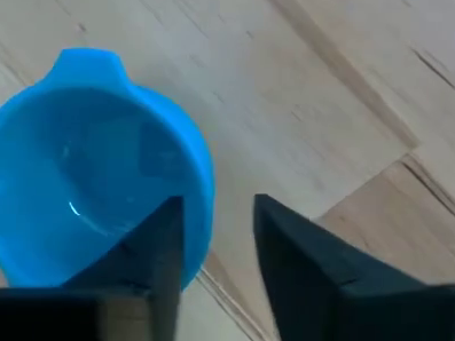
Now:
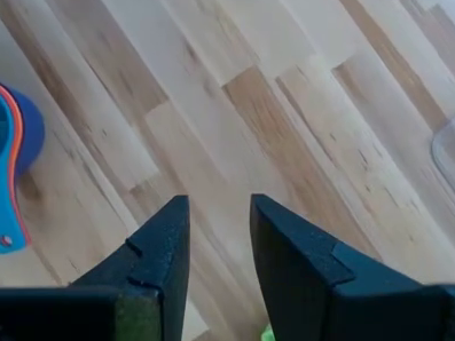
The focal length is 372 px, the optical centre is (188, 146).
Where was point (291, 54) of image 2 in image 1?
out of view
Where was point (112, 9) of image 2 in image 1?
out of view
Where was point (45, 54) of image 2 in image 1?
out of view
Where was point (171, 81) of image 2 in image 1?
out of view
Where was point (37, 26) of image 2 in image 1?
out of view
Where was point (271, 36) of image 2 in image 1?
out of view
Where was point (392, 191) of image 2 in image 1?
out of view
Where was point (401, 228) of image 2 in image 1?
out of view
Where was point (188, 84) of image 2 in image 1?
out of view
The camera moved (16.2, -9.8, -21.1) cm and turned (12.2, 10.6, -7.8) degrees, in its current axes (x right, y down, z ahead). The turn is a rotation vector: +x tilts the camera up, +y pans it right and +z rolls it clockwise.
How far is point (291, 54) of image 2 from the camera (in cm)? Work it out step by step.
In image 1: out of view, so can't triangulate
Depth ≈ 33.7 cm
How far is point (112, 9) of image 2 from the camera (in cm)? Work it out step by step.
In image 1: out of view, so can't triangulate
Depth ≈ 34.3 cm
